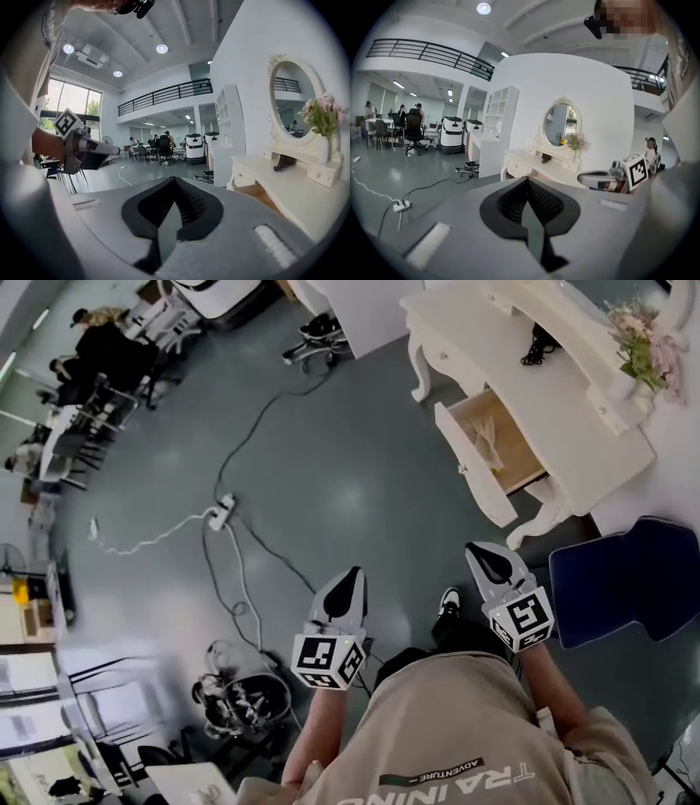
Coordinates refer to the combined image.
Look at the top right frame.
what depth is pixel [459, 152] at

2.08 m

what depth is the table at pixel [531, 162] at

0.84 m

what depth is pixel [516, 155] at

0.97 m

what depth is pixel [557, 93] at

1.07 m

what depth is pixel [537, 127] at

1.27 m

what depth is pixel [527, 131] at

1.41 m

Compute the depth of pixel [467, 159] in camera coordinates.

1.92 m

